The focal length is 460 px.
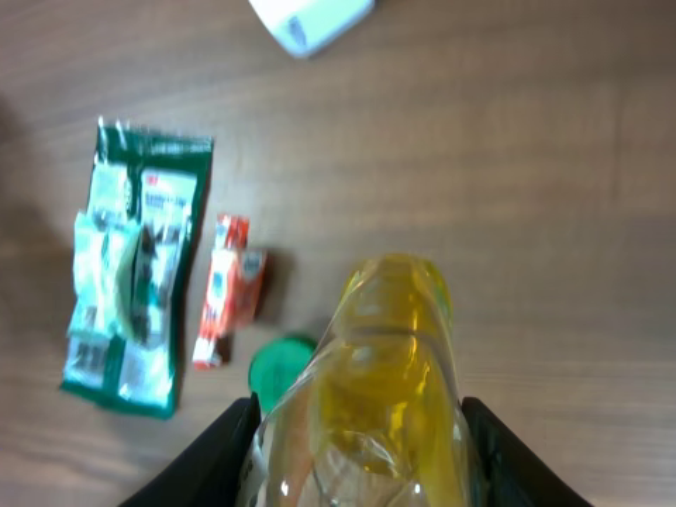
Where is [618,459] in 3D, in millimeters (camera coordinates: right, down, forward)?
(222, 163, 347)

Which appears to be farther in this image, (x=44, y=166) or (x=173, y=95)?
(x=44, y=166)

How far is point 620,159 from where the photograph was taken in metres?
0.337

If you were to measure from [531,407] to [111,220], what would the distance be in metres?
0.441

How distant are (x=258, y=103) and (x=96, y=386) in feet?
1.128

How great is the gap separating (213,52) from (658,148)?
0.400 m

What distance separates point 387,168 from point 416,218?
0.167ft

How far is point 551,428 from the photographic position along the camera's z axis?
1.188ft

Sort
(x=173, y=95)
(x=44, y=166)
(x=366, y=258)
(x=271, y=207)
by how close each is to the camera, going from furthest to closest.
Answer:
1. (x=44, y=166)
2. (x=173, y=95)
3. (x=271, y=207)
4. (x=366, y=258)

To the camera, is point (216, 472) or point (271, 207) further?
point (271, 207)

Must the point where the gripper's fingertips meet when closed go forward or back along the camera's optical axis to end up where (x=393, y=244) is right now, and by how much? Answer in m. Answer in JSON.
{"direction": "forward", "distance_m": 0.304}

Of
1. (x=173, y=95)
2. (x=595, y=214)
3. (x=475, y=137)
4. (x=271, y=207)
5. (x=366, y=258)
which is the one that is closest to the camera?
(x=595, y=214)

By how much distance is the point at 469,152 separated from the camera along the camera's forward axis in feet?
1.229

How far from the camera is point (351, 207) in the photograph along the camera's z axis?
16.16 inches

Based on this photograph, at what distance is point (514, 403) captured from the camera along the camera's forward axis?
14.61 inches

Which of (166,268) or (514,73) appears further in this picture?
(166,268)

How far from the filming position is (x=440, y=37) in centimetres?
37.9

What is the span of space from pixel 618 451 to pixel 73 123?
2.019ft

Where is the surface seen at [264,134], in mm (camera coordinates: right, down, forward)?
(-69, -113, 437)

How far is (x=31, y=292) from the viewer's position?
0.543 metres

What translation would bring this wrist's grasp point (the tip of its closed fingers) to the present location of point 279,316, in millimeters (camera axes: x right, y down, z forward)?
(-59, 25, 344)

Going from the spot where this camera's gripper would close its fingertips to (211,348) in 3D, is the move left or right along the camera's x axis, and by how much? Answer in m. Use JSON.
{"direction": "left", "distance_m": 0.125}

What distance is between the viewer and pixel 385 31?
0.394 metres

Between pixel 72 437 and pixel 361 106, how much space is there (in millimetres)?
486

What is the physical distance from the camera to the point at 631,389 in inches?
13.44

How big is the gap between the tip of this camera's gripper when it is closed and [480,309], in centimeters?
30.5

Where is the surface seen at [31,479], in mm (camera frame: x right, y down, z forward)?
(-363, 269, 556)
